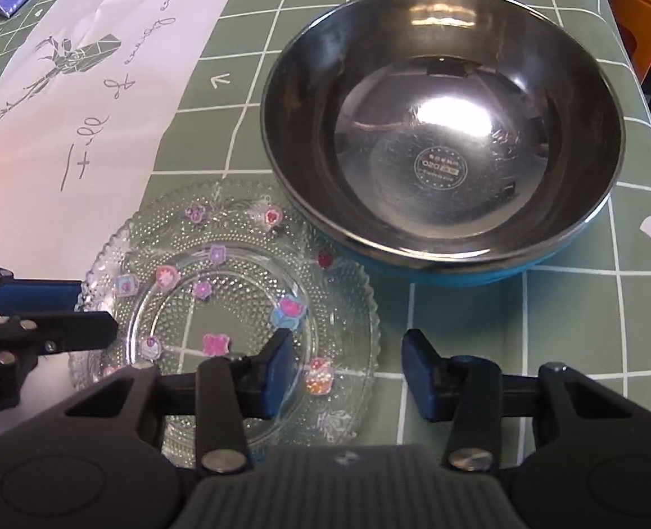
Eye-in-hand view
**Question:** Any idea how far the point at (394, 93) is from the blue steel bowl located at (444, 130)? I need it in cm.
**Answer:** 2.7 centimetres

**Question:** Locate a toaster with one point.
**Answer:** toaster not found

